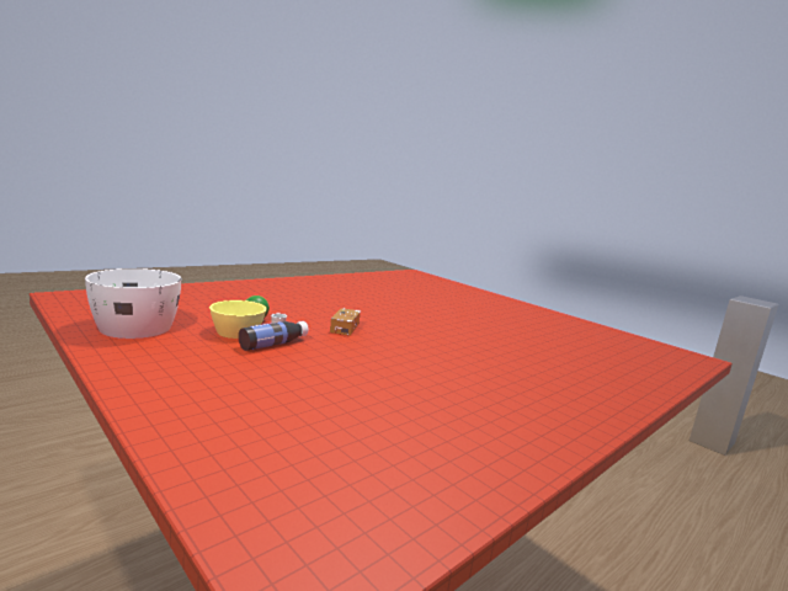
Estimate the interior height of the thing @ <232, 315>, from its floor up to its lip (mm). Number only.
47
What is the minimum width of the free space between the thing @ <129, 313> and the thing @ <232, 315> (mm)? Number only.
60
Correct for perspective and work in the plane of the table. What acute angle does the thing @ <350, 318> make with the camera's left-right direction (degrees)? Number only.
82
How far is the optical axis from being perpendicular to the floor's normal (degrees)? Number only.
14
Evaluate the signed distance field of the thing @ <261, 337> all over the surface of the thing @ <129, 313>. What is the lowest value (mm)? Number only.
144
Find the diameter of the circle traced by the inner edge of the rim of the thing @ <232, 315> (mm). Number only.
102
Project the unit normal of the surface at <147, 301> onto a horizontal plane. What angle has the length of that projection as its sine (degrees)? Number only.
85
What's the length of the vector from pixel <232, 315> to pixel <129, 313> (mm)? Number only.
174
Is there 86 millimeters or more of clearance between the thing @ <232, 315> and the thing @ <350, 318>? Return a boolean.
true
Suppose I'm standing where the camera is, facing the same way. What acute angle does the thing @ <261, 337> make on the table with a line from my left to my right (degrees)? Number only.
47
